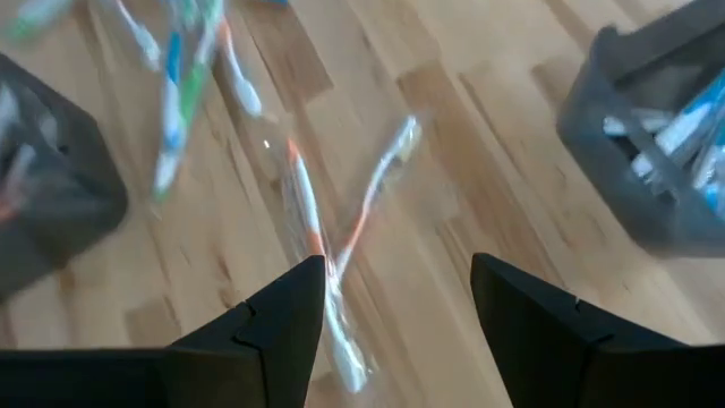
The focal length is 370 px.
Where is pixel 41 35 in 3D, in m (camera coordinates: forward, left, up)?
(0.347, 0.315, 0.161)

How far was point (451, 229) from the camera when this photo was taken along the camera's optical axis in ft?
0.838

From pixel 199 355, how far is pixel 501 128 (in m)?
0.264

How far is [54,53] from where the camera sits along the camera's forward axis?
34.0 cm

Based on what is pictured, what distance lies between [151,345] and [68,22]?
0.317 meters

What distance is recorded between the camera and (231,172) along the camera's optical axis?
28.8 cm

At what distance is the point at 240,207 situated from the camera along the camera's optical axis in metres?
0.280

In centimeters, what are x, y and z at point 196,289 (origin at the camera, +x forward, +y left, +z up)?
(26.9, 12.8, -6.4)

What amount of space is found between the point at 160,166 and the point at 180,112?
0.148ft

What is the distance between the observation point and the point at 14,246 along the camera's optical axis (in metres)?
0.244

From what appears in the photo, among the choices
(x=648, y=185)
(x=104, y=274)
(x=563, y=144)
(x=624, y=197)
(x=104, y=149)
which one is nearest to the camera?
(x=648, y=185)

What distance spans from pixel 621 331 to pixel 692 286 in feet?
0.766

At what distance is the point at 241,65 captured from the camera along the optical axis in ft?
1.016

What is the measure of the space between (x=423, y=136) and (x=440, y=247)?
0.274 feet

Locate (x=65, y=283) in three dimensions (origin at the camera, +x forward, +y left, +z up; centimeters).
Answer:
(28.4, 24.0, -6.3)

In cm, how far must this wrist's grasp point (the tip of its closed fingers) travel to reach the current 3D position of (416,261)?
14.8

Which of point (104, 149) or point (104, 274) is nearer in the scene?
point (104, 274)

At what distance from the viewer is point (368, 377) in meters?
0.240

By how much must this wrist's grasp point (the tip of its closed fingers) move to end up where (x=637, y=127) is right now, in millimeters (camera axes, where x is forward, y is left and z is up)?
(77, -127, 57)

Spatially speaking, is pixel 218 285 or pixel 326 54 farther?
pixel 326 54

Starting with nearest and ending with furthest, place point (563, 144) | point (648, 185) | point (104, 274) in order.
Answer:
point (648, 185) → point (563, 144) → point (104, 274)

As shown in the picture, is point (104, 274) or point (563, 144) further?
point (104, 274)

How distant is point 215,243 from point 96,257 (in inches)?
3.96

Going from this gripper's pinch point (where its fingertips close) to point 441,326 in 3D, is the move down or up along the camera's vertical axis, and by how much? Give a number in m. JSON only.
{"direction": "down", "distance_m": 0.063}

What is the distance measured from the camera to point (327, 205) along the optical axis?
0.271 metres

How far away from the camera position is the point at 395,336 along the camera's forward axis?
0.799ft

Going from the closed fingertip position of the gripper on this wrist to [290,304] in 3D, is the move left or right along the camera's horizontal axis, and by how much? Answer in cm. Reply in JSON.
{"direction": "left", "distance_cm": 2.6}
